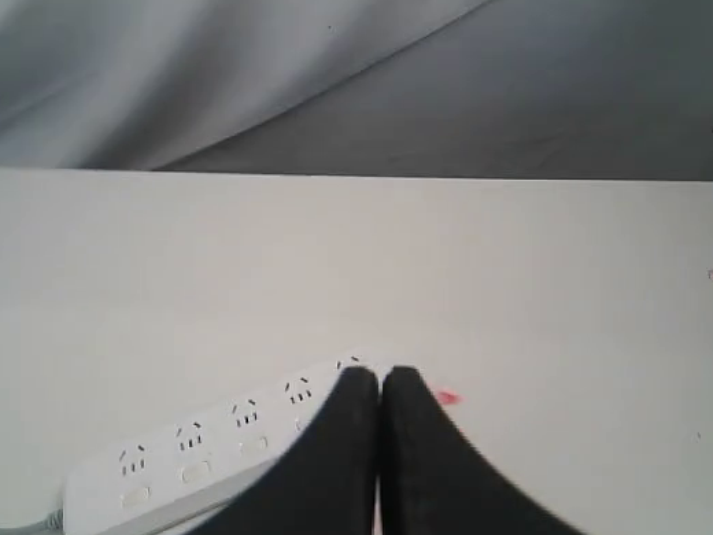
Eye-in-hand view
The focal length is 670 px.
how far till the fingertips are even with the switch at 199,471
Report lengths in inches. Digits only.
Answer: 11.5
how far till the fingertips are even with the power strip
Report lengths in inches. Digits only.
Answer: 11.5
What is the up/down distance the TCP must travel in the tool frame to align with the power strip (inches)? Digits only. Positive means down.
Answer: 9.2
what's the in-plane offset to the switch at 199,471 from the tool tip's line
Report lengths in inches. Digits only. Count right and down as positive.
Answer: [-4.6, 9.0]
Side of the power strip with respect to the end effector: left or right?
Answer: left
